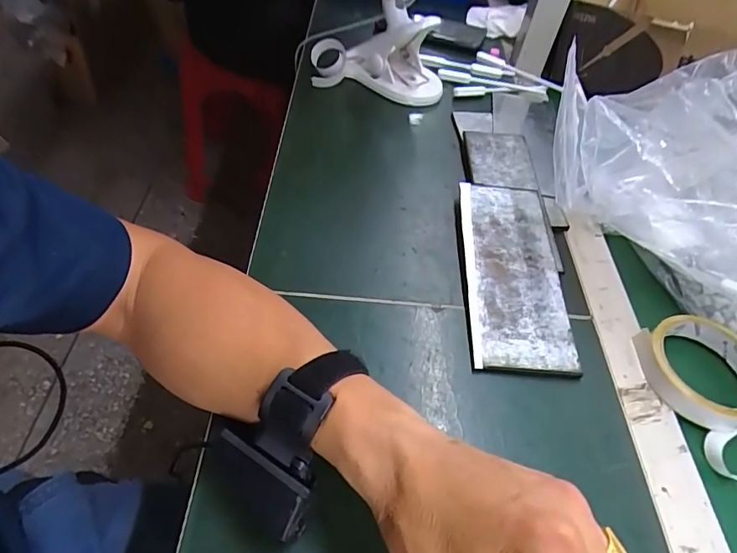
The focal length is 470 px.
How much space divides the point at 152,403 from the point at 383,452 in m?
0.953

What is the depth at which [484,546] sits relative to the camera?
0.185 meters

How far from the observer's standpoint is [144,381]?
1.054 meters

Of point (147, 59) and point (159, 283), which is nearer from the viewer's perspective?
point (159, 283)

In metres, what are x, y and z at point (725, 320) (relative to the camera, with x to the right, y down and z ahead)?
(0.309, 0.038, 0.404)

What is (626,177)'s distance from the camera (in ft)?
1.301

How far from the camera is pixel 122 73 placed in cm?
153.6

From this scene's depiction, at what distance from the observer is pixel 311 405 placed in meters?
0.250

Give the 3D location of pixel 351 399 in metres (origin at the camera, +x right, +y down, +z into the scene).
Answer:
(-0.009, 0.066, 0.253)

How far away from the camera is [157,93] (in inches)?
55.52

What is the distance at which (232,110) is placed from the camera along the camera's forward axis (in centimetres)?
117.2

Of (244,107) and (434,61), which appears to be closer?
(434,61)

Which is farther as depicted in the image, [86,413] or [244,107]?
[244,107]

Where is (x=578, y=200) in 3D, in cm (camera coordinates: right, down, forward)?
(18.5, -6.7, 41.3)

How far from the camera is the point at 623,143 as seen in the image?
0.395 metres

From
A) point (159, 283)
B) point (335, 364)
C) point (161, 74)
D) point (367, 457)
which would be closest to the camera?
point (367, 457)

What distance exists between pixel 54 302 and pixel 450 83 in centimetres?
54.8

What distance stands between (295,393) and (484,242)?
9.92 inches

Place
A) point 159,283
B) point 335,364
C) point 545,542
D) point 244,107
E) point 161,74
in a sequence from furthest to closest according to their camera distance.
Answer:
point 161,74, point 244,107, point 159,283, point 335,364, point 545,542

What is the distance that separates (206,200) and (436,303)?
122.8 cm

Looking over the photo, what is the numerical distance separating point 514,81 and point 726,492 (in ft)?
1.795

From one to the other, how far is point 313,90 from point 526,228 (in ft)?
1.066

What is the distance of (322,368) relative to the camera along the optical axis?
0.270 metres
